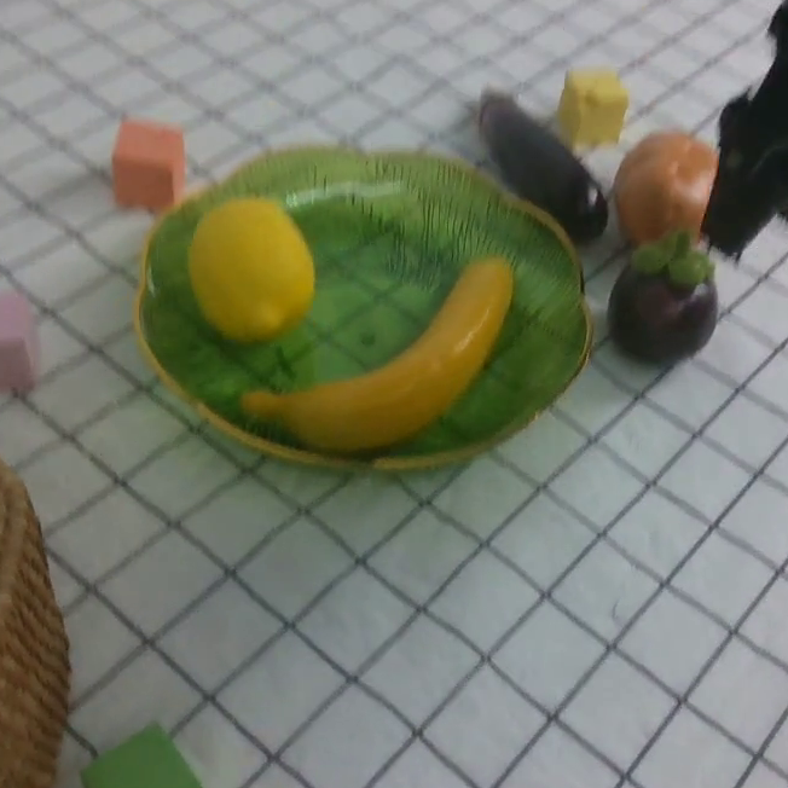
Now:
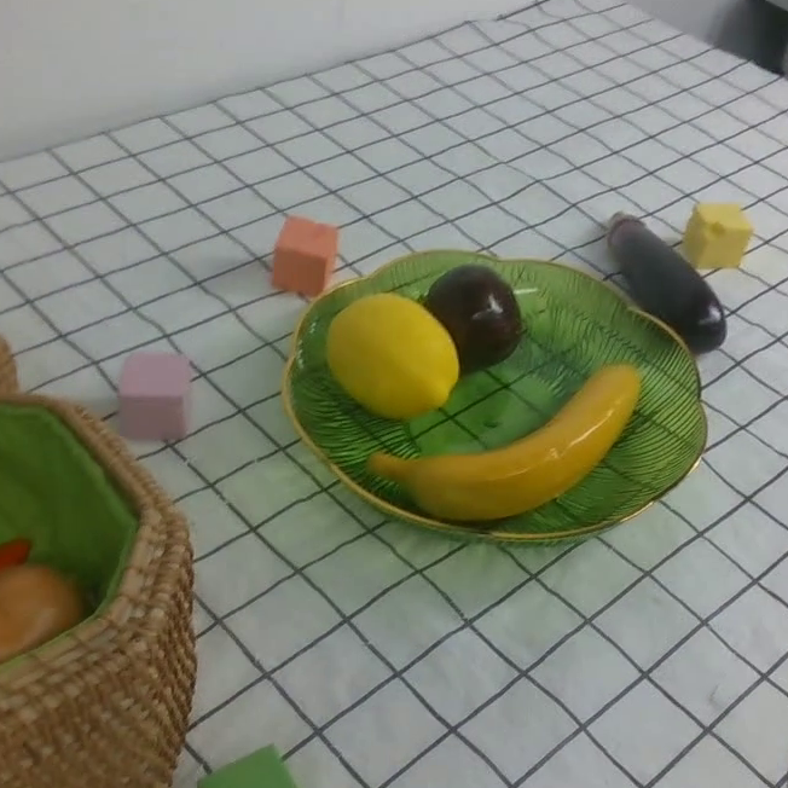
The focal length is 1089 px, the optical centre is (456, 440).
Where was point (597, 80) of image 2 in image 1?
out of view
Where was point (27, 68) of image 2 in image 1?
out of view
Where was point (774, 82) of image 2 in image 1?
out of view
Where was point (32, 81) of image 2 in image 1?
out of view
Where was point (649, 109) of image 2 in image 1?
out of view
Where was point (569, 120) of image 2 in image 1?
out of view
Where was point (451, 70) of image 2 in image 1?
out of view
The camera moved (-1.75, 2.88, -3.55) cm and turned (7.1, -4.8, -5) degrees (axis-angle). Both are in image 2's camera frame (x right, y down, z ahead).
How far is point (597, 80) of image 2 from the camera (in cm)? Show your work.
In image 1: out of view, so can't triangulate
Estimated depth ≈ 108.6 cm
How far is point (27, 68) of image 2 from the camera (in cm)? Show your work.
In image 1: out of view, so can't triangulate
Estimated depth ≈ 80.3 cm
